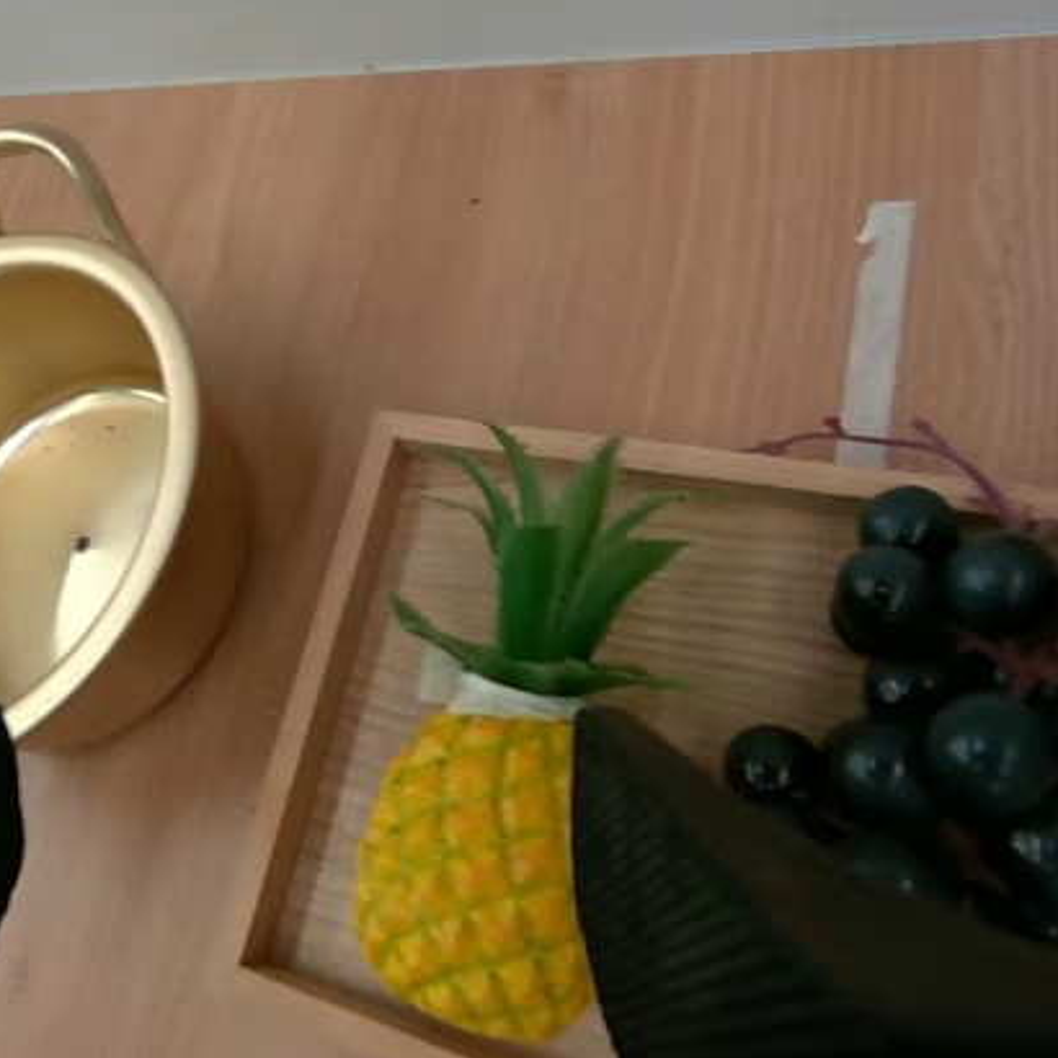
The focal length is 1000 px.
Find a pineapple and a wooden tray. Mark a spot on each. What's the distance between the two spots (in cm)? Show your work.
Pineapple: pixel (465, 912), depth ≈ 19.3 cm
Wooden tray: pixel (728, 620), depth ≈ 25.1 cm
Gap in the image plane ≈ 8.5 cm
Depth gap = 25.1 - 19.3 = 5.8 cm
Distance = √(gap in the image plane² + depth gap²) = √(8.5² + 5.8²) = 10.3 cm
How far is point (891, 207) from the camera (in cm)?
28.5
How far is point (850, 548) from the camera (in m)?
0.25
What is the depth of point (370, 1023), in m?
0.23
